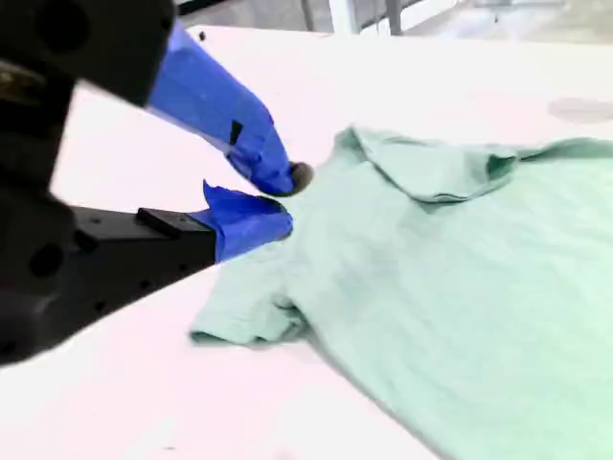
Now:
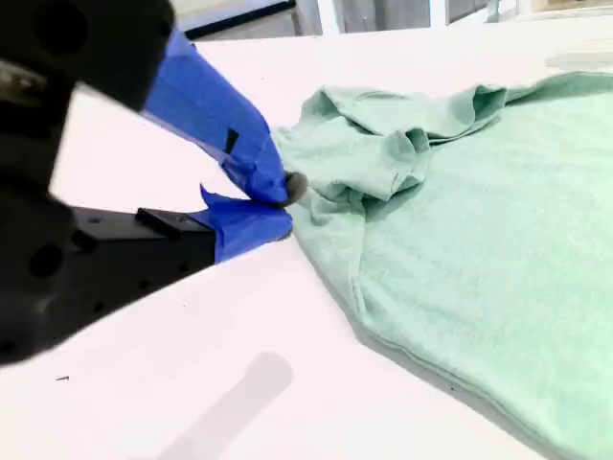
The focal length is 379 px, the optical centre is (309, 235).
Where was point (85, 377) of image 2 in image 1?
[170, 399]
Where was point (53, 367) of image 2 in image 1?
[142, 390]
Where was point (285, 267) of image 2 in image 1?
[316, 293]
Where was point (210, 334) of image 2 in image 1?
[262, 361]
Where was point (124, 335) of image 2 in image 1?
[192, 360]
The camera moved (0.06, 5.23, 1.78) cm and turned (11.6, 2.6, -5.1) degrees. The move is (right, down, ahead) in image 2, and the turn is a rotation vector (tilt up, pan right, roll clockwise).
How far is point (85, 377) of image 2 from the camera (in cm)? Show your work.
Match in image 1: (170, 399)
Lens distortion: small
With the camera's turn undone = (170, 399) rotated by (-11.6, -2.6, 5.1) degrees = (112, 488)
Shift in y = 488 - 377 = 111 px
Pixels from centre = 488 - 235 = 253 px
Depth = (focal length × move down - pixels from centre × move ahead) / shift = (379 × 5.23 - 253 × 1.78) / 111 = (1982.17 - 450.34) / 111 = 1531.83 / 111 = 13.8 cm
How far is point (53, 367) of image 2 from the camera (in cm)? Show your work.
Match in image 1: (142, 390)
Lens distortion: small
With the camera's turn undone = (142, 390) rotated by (-11.6, -2.6, 5.1) degrees = (82, 475)
Shift in y = 475 - 367 = 108 px
Pixels from centre = 475 - 235 = 240 px
Depth = (focal length × move down - pixels from centre × move ahead) / shift = (379 × 5.23 - 240 × 1.78) / 108 = (1982.17 - 427.2) / 108 = 1554.97 / 108 = 14.4 cm
